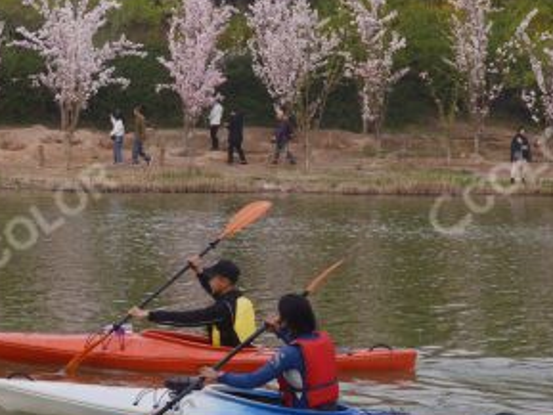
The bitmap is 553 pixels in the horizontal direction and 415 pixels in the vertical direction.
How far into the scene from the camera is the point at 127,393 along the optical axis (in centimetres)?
1557

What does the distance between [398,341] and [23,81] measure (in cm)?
3600

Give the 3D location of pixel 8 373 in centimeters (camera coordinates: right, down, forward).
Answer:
(-306, 190, 1771)

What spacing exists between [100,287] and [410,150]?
28767mm

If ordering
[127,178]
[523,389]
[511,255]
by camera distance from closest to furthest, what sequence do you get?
[523,389], [511,255], [127,178]

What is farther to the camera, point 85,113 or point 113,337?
point 85,113

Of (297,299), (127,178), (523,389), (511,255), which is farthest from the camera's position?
(127,178)

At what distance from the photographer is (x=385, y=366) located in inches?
708

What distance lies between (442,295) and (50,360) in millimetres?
7839

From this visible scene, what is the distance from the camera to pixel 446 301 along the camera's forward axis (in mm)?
23437

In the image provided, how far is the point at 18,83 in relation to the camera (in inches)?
2119

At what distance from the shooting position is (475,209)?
38937 mm

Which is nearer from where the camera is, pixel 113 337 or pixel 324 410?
pixel 324 410

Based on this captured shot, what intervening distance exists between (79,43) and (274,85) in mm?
6724

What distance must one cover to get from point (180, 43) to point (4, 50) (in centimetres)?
744

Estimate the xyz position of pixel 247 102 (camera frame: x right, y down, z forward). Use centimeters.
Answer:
(-102, -373, 5432)

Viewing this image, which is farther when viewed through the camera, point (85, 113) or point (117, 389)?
point (85, 113)

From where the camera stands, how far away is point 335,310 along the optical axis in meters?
22.6

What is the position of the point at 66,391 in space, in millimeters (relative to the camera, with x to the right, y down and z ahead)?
(-2129, 1858, 15677)

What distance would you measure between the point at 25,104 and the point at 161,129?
15.8 ft

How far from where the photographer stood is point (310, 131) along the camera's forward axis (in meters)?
53.5

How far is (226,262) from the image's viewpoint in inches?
671

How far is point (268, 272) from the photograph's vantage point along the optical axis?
26223mm
